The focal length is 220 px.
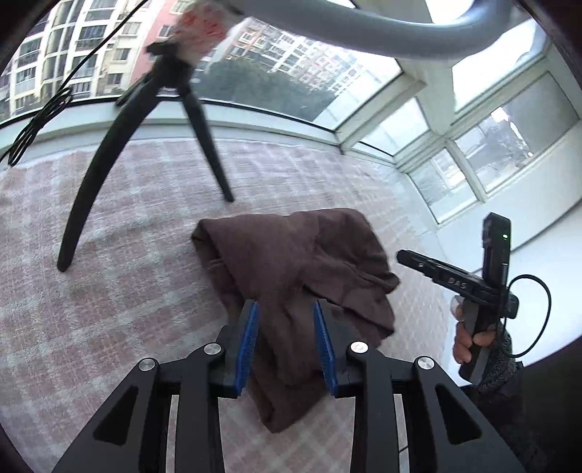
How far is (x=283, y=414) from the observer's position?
159mm

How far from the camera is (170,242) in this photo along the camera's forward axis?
0.20 m

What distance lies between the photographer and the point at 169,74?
0.10m

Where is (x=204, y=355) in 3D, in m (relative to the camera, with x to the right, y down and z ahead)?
(-0.030, 0.040, 0.070)

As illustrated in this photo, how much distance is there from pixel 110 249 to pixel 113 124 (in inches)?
4.46

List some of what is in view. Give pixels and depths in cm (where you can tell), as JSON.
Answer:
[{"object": "grey hose", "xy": [382, 32]}, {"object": "black tripod", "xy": [126, 123], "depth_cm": 10.3}, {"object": "thin black cable", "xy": [39, 120]}]

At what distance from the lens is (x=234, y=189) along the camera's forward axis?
0.28 metres

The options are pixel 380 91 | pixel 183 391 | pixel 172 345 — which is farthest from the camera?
pixel 380 91

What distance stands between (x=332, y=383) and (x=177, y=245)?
196 millimetres

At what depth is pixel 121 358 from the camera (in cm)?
12.9

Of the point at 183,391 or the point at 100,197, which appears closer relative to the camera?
the point at 183,391

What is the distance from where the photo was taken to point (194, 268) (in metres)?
0.21

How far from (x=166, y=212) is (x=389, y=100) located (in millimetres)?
573

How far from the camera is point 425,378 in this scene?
0.05 meters

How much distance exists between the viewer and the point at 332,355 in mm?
76

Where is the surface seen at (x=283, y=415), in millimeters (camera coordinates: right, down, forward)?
(-3, 152, 159)

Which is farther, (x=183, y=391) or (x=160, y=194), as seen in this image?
(x=160, y=194)

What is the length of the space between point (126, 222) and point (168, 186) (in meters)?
0.07
